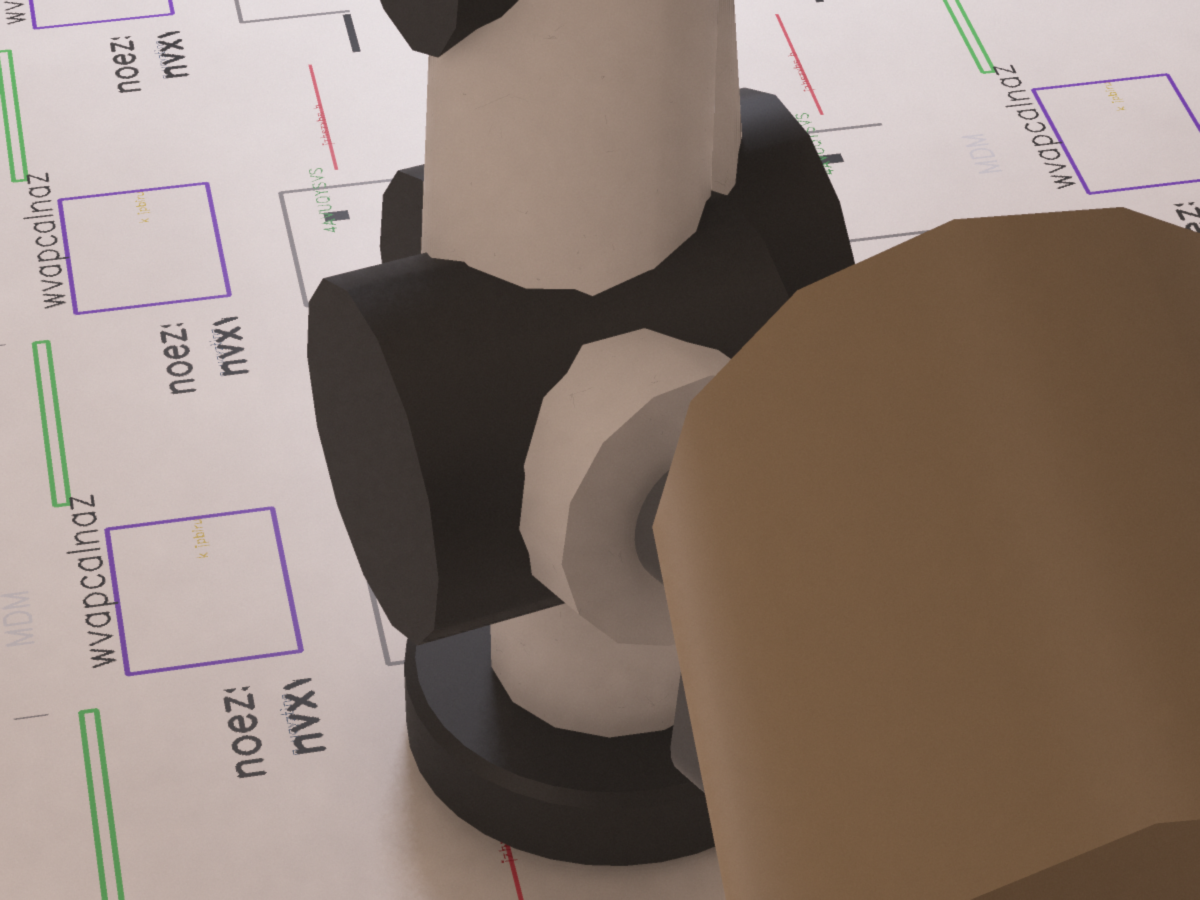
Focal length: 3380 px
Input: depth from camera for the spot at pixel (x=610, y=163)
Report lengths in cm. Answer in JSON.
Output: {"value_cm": 95.5}
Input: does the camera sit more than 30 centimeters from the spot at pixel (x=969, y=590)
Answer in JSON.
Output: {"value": true}
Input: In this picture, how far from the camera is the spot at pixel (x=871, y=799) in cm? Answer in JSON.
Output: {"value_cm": 42.0}
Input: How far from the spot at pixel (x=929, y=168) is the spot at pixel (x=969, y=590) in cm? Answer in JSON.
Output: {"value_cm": 102.9}
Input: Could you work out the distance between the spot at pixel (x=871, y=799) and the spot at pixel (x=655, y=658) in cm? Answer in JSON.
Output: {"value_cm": 69.4}
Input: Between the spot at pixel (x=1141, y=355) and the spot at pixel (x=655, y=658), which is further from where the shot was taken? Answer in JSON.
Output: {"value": "spot at pixel (x=655, y=658)"}
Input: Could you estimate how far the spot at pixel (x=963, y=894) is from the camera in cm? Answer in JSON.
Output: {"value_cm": 39.7}
